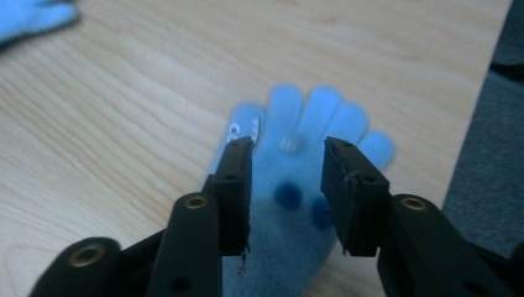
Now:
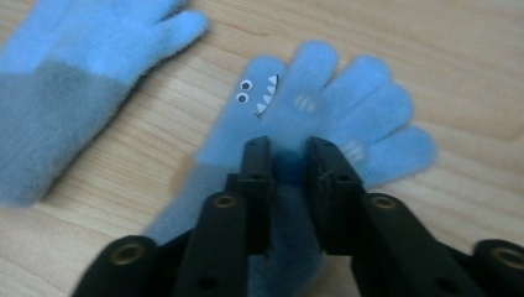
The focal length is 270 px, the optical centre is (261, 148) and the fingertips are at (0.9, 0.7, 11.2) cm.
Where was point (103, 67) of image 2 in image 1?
out of view
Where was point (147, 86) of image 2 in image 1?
[12, 49]
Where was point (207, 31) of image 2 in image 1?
[76, 19]
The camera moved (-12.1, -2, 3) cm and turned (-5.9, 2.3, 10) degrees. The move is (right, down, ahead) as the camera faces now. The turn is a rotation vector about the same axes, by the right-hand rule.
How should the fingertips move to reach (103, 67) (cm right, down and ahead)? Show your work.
In image 1: out of view, so can't triangulate
Depth by eye: about 11.8 cm
Right of the camera = (x - centre x) * depth / focal length = (103 - 261) * 11.8 / 270 = -6.9 cm
Down from the camera = (y - centre y) * depth / focal length = (67 - 148) * 11.8 / 270 = -3.5 cm
From the fingertips = (right, down, depth) - fingertips = (-6.9, -3.5, 11.8) - (0.9, 0.7, 11.2) = (-7.8, -4.2, 0.6) cm
Is that point where the fingertips would close? no
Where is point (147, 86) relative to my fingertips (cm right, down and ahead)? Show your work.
In image 1: (12, 49)
Lens distortion: small
Without the rotation = (12, 49) rotated by (5.9, -2.3, -10) degrees = (-36, 62)
Parallax in x = -36 - 147 = -183 px
Pixels from centre = -36 - 261 = -297 px
Depth = (focal length * move right - pixels from centre * move ahead) / parallax = (270 * (-12.1) - (-297) * 3) / (-183) = (-3267 - (-891)) / (-183) = -2376 / (-183) = 13.0 cm
Right of the camera = (x - centre x) * depth / focal length = (147 - 261) * 13.0 / 270 = -5.5 cm
Down from the camera = (y - centre y) * depth / focal length = (86 - 148) * 13.0 / 270 = -3.0 cm
From the fingertips = (right, down, depth) - fingertips = (-5.5, -3.0, 13.0) - (0.9, 0.7, 11.2) = (-6.4, -3.7, 1.8) cm
Is that point where the fingertips would close? no
